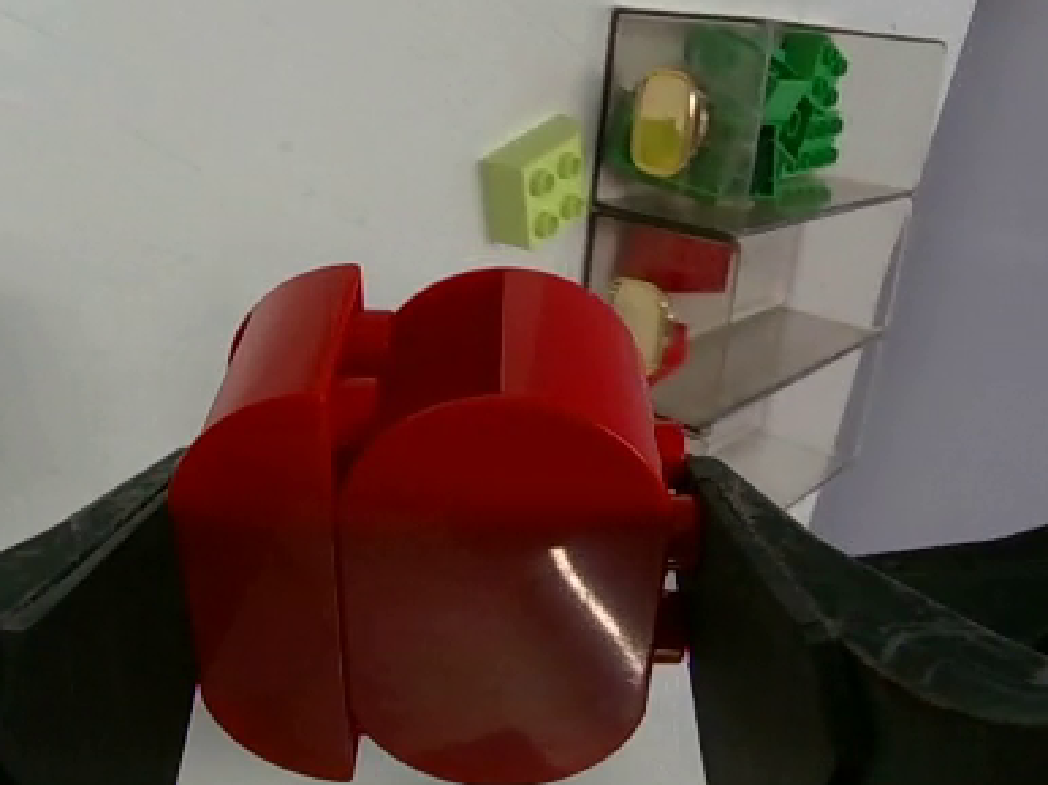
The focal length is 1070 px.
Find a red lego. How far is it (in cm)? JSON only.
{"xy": [430, 522], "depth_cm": 11.7}
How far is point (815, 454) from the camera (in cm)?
61.7
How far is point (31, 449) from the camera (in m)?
0.267
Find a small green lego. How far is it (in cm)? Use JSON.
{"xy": [533, 177], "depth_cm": 36.8}
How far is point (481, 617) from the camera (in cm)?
12.3
